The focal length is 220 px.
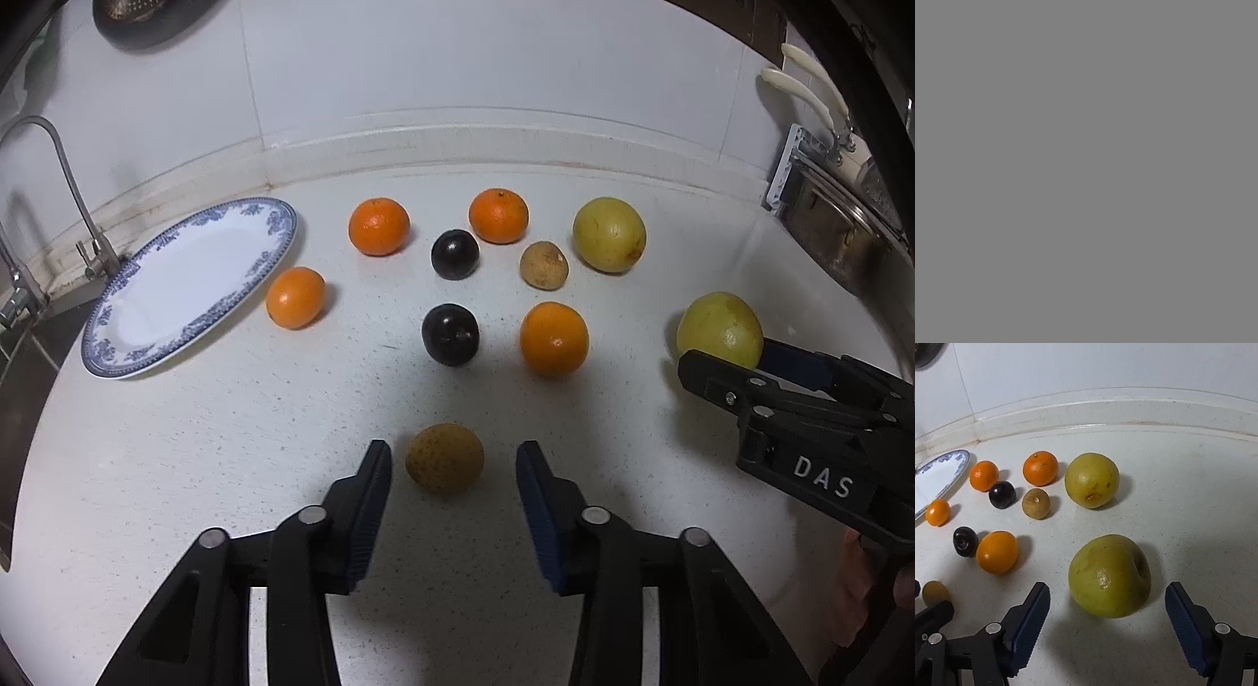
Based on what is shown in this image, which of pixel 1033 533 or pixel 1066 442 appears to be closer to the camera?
pixel 1033 533

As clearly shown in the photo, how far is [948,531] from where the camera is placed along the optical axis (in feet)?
0.725

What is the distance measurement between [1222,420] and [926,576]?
0.465m

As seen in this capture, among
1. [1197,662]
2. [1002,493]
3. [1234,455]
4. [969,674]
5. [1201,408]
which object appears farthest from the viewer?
[1201,408]

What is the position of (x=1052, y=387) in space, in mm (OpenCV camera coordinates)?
(-63, -220, 329)

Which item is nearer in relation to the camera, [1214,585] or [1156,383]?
[1214,585]

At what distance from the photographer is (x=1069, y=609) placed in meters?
0.138

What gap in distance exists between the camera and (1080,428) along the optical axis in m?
0.352

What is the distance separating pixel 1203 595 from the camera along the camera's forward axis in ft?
0.415

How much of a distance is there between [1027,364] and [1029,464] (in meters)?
0.219

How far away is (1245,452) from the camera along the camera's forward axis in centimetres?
24.7

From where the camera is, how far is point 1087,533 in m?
0.184

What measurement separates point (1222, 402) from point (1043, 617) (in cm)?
38.1

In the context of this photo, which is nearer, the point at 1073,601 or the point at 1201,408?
the point at 1073,601

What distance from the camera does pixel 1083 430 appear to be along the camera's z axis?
344 millimetres

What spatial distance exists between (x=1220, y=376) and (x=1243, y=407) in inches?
2.66

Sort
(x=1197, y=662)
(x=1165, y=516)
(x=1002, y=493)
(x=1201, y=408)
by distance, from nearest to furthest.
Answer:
(x=1197, y=662) < (x=1165, y=516) < (x=1002, y=493) < (x=1201, y=408)

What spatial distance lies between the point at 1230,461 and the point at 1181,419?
0.390 ft

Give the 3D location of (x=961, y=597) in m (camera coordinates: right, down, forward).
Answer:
(-0.111, 0.069, 0.156)

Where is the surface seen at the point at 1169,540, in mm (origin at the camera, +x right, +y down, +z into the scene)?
(66, 21, 165)

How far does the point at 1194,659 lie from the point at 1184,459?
0.781 feet

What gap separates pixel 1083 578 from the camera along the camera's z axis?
10.8cm

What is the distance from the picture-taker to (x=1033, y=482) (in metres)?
0.234
